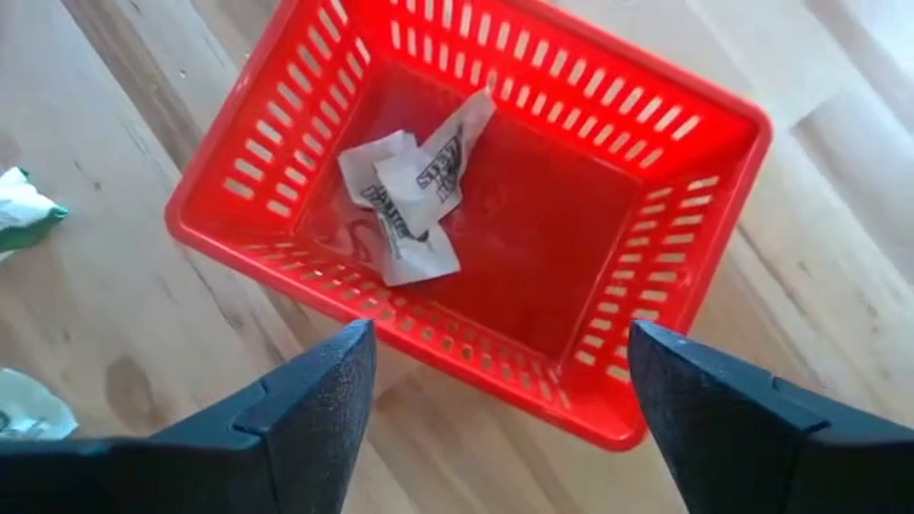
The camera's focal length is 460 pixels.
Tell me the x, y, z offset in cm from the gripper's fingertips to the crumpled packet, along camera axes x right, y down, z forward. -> (-3.2, -4.4, 7.0)
